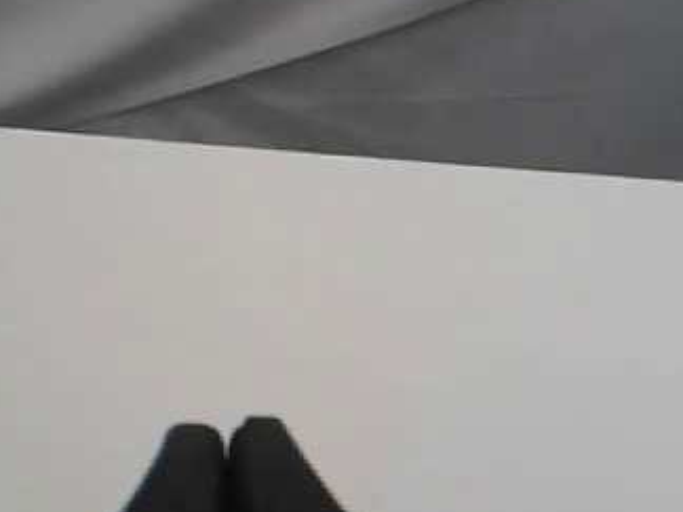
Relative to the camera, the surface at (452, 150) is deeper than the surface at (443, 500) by 85 centimeters.
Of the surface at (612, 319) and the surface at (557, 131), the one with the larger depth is the surface at (557, 131).
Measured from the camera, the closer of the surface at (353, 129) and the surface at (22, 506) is the surface at (22, 506).
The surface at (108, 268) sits 60 centimeters from the camera.
